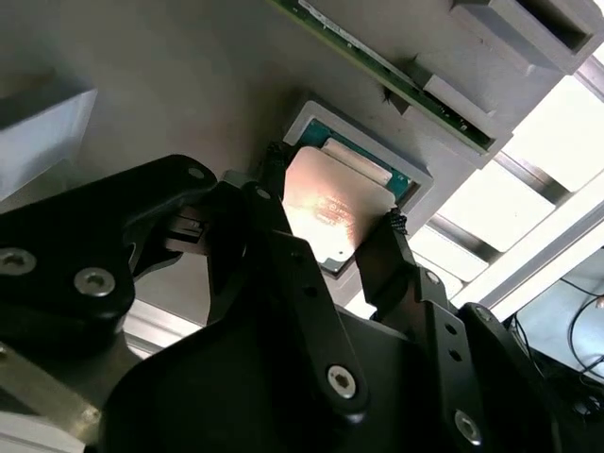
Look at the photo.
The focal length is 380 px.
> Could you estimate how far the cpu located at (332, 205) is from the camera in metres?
0.143
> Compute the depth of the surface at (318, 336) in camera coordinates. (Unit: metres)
0.069
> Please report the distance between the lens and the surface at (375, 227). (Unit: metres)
0.149
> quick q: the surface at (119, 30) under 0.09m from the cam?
No.
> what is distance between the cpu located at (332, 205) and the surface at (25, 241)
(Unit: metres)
0.100
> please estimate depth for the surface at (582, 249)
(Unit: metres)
0.181
